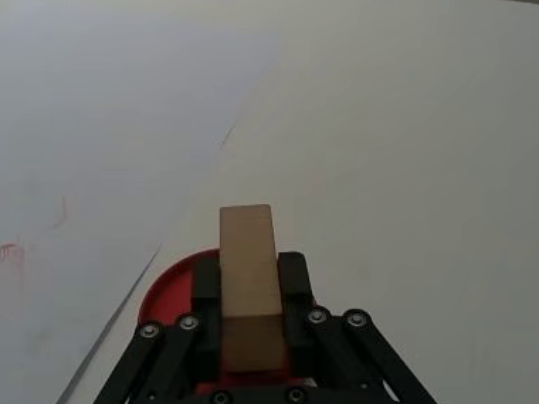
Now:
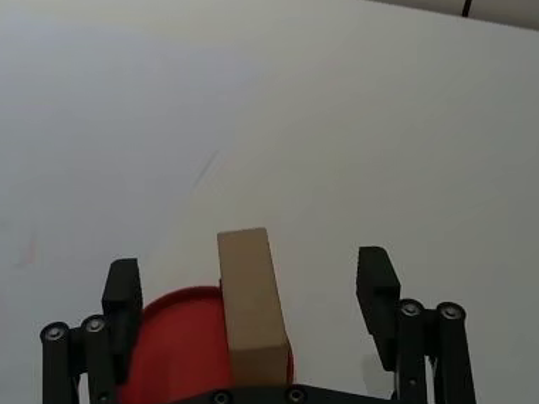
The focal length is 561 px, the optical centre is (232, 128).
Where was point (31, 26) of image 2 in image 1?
[42, 15]
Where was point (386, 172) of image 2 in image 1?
[403, 137]
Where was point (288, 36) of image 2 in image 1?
[296, 16]
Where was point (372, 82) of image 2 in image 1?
[382, 56]
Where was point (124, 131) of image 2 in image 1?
[142, 108]
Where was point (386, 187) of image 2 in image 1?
[404, 151]
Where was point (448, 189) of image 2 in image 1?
[465, 150]
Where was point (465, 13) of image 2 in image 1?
out of view
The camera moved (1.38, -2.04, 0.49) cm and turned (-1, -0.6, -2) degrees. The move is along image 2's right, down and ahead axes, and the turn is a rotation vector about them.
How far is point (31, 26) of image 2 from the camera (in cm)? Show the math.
Same point in image 1: (42, 15)
Lens distortion: small
Corrected for the turn = (42, 15) rotated by (1, 0.6, 2) degrees = (52, -1)
Parallax in y = -1 - 26 = -27 px
Pixels from centre = -1 - 128 = -129 px
Depth = (focal length × move down - pixels from centre × move ahead) / parallax = (561 × (-2.04) - (-129) × 0.49) / (-27) = (-1144.44 - (-63.21)) / (-27) = -1081.23 / (-27) = 40.0 cm
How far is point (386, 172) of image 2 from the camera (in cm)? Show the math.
Same point in image 1: (403, 137)
Lens distortion: small
Corrected for the turn = (403, 137) rotated by (1, 0.6, 2) degrees = (409, 133)
Parallax in y = 133 - 172 = -39 px
Pixels from centre = 133 - 128 = 5 px
Depth = (focal length × move down - pixels from centre × move ahead) / parallax = (561 × (-2.04) - 5 × 0.49) / (-39) = (-1144.44 - 2.45) / (-39) = -1146.89 / (-39) = 29.4 cm
